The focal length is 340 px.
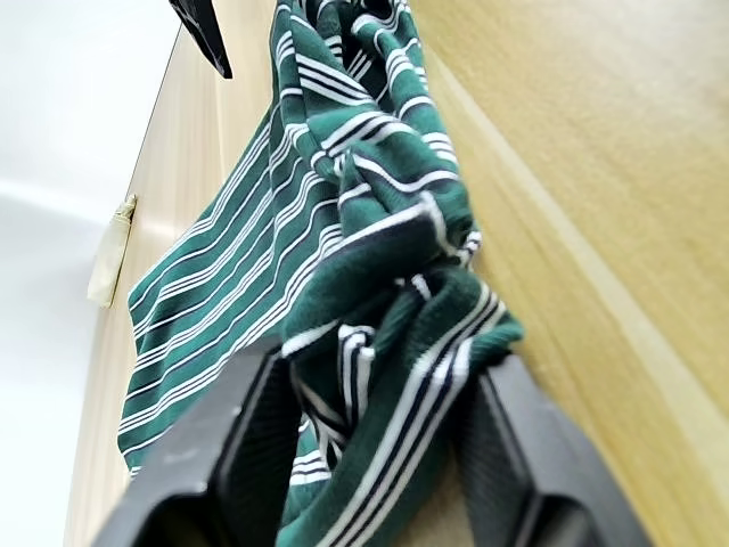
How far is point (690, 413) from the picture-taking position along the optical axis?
70 mm

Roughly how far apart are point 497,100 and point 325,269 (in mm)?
84

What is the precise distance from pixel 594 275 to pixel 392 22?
14.4cm

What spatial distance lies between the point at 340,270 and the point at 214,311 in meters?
0.181

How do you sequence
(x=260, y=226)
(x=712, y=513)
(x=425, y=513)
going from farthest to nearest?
1. (x=260, y=226)
2. (x=425, y=513)
3. (x=712, y=513)

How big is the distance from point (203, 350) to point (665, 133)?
242 millimetres

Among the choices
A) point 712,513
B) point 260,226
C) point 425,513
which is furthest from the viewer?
point 260,226

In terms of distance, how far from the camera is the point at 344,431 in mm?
83

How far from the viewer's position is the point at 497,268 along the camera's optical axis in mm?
102

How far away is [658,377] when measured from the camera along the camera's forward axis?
75 millimetres

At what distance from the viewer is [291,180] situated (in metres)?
0.184

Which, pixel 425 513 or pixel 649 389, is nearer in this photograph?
pixel 649 389

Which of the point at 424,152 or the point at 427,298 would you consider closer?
the point at 427,298

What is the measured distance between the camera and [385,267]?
3.11 inches

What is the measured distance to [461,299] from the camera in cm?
7.6

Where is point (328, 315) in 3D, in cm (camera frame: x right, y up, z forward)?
(-0.9, -0.5, 7.9)

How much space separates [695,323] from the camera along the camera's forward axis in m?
0.072

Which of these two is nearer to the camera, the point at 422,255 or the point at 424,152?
the point at 422,255

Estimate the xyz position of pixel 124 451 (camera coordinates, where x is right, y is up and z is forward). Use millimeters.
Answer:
(-172, -111, 243)

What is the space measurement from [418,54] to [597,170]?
8.9 centimetres

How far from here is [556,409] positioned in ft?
0.211

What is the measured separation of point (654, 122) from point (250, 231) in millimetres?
204

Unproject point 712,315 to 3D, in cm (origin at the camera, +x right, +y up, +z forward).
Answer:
(7.1, -0.4, 7.0)
